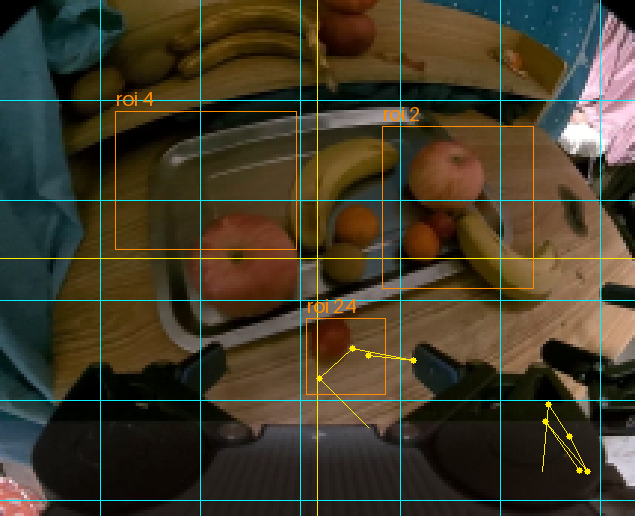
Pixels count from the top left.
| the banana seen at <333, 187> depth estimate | 21.3 centimetres |
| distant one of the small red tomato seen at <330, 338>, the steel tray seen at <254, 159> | The steel tray |
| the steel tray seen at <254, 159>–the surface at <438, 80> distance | 22.5 centimetres |
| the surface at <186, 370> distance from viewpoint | 10.0 centimetres |
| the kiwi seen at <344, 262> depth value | 19.3 centimetres |
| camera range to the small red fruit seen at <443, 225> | 21.1 centimetres |
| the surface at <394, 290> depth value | 19.5 centimetres |
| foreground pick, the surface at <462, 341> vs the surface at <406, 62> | The surface at <462, 341> |
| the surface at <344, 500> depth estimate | 3.7 centimetres |
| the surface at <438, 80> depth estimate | 25.8 centimetres |
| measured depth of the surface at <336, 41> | 22.5 centimetres |
